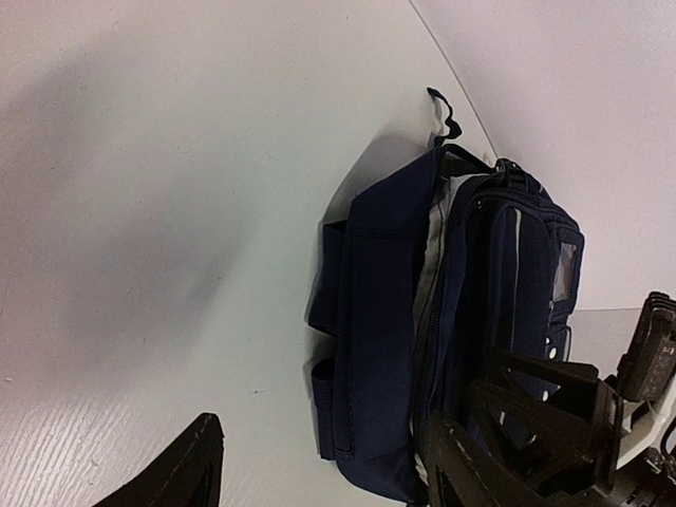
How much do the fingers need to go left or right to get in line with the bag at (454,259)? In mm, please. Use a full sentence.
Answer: Measured left/right from the fingertips, the bag at (454,259) sits 76 mm right.
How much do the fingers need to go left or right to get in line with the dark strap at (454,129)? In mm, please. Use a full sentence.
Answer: Measured left/right from the fingertips, the dark strap at (454,129) sits 158 mm right.
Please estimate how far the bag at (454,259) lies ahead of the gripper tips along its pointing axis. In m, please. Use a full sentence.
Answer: The remaining forward travel before the fingers are even with the bag at (454,259) is 0.125 m.
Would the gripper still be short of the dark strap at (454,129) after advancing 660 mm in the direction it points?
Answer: no
